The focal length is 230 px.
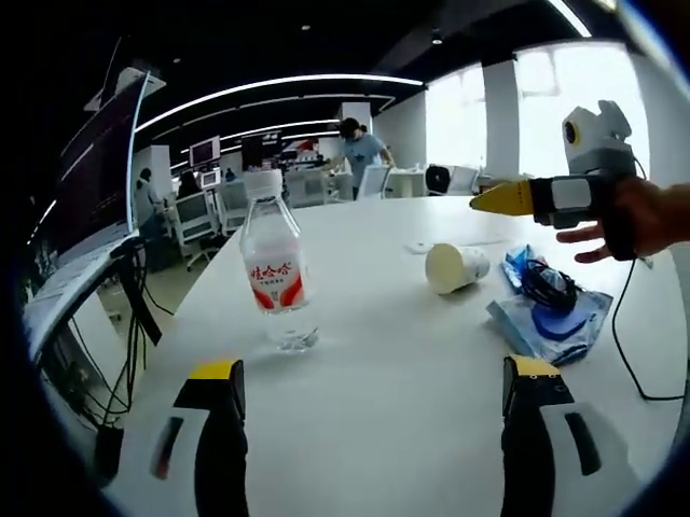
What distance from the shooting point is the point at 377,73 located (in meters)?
3.22

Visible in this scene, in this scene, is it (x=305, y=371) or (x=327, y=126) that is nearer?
(x=305, y=371)

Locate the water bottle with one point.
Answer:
(273, 269)

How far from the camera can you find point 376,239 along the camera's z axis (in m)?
0.52

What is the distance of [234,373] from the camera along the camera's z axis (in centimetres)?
8.5

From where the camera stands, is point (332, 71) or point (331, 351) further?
point (332, 71)

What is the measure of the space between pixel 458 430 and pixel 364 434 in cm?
7.3

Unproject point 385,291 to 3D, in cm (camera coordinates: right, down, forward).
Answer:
(2.6, 3.8, 32.2)

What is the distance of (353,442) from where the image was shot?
13.3 centimetres

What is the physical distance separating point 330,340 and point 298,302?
71mm

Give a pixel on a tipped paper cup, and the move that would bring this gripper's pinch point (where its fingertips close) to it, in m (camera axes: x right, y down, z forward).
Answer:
(453, 266), offset (0.114, -0.048, 0.155)

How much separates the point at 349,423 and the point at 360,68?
476.6cm

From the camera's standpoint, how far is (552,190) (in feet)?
0.39

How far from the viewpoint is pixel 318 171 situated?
1881mm

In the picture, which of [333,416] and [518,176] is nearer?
[333,416]

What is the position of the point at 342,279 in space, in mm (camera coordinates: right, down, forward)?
(-39, 23, 357)

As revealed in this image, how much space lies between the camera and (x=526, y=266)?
0.988ft

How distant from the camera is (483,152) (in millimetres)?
2858

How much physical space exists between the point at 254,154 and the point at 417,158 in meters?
3.40

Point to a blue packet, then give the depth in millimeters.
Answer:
[548, 323], 208 millimeters
